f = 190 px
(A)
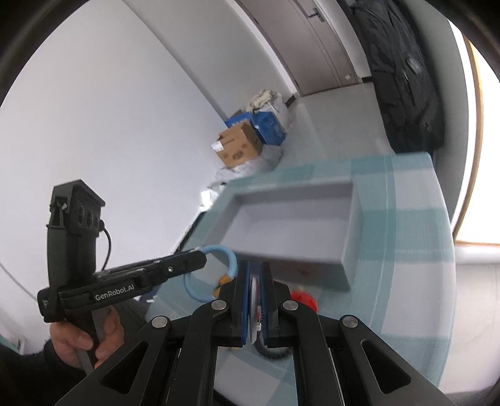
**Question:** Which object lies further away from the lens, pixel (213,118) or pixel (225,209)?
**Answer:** Pixel (213,118).

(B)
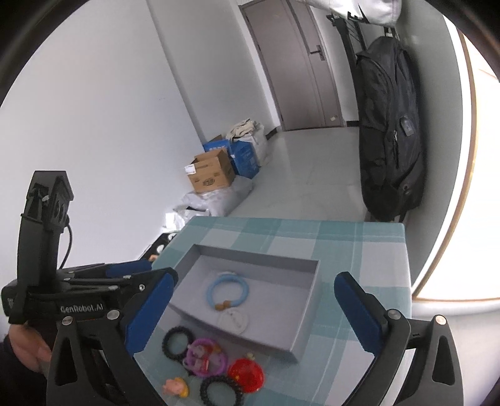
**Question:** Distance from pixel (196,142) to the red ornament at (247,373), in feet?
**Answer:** 4.7 feet.

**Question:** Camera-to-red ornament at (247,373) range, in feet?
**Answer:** 0.5 feet.

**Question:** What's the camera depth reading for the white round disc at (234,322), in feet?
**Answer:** 0.7 feet.

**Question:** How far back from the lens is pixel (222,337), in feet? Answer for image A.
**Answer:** 0.2 feet.

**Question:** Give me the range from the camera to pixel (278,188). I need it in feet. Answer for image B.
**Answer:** 4.3 feet.

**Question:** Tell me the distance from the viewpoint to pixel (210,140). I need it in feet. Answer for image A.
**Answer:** 4.2 feet.

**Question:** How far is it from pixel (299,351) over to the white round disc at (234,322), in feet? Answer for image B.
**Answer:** 0.3 feet.

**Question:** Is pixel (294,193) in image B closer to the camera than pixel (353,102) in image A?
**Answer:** Yep.

